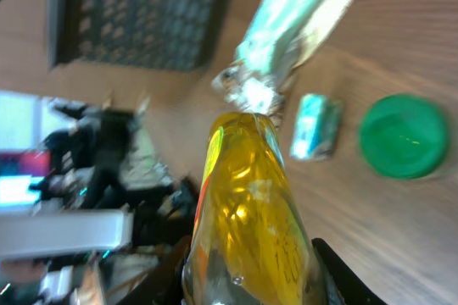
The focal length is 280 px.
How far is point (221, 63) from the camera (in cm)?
56.8
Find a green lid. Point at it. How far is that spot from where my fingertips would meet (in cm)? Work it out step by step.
Where the fingertips would meet: pixel (260, 252), depth ≈ 9.5 cm
Green lid: pixel (404, 130), depth ≈ 20.1 cm
Forward = object depth - fingertip depth = 20.1 - 9.5 = 10.6 cm
Right of the fingertips ≈ 10.5 cm
Down from the fingertips ≈ -5.0 cm
Distance = sqrt(forward^2 + right^2 + down^2) = sqrt(10.6^2 + 10.5^2 + (-5.0)^2) = 15.7 cm
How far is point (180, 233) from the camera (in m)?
0.512
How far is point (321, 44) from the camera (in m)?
0.364
